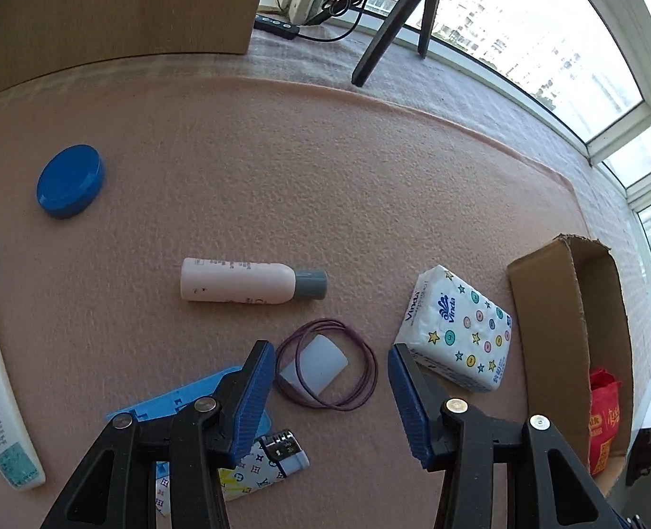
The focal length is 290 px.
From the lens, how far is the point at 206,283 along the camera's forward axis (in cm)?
12.6

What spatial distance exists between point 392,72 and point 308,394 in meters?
0.345

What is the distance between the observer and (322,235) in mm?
175

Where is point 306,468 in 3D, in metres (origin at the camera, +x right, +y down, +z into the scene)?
(-0.010, 0.105, 0.124)

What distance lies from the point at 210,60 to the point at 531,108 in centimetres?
61.6

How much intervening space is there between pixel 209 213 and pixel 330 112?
13.4cm

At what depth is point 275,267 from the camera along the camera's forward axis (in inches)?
5.49

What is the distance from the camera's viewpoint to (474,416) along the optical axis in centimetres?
6.7

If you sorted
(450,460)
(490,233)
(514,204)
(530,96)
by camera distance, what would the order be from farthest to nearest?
1. (530,96)
2. (514,204)
3. (490,233)
4. (450,460)

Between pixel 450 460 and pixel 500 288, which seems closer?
pixel 450 460

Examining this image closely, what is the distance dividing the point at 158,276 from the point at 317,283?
0.276 feet

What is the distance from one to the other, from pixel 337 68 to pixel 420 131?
10.9cm

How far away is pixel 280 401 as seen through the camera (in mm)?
134

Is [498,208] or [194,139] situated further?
[498,208]

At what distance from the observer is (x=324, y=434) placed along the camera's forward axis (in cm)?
13.4

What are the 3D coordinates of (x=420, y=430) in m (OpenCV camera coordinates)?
(0.026, 0.046, 0.069)

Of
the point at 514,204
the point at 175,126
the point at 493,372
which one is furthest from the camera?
the point at 514,204

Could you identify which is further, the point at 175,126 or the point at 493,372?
the point at 175,126

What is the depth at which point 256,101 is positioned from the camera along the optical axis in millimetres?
199

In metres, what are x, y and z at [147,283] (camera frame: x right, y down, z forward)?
(-0.093, 0.009, 0.132)

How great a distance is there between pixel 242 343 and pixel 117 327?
0.068 m

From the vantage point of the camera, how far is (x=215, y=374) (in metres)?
0.125

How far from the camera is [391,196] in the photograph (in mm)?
205
